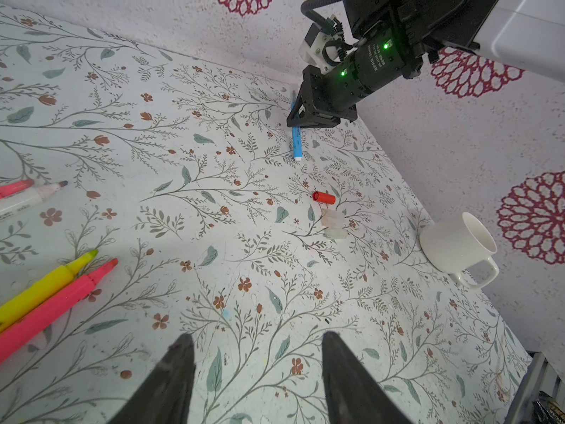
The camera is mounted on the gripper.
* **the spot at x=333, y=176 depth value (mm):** 489
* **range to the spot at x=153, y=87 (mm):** 353
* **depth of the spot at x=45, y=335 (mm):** 163
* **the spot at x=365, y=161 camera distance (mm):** 600
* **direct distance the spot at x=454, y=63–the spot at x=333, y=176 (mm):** 430
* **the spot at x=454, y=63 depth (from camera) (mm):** 611
